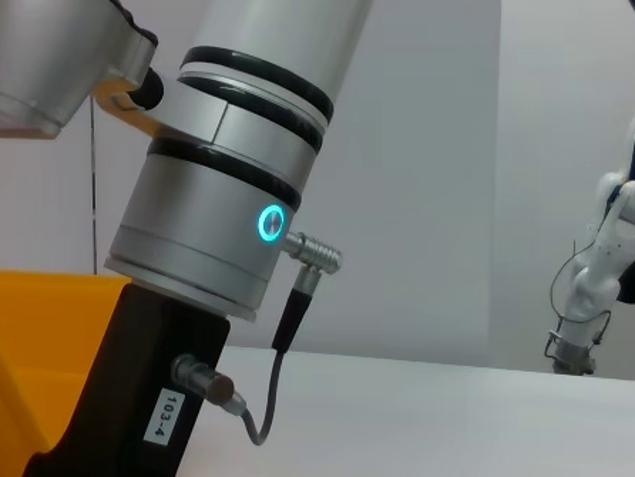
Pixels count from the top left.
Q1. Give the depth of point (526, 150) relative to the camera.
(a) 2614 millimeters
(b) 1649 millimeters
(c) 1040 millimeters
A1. a

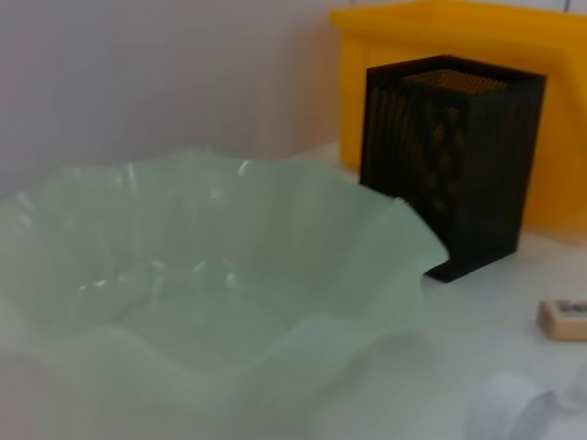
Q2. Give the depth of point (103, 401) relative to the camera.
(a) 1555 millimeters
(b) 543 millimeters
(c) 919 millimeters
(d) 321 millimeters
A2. d

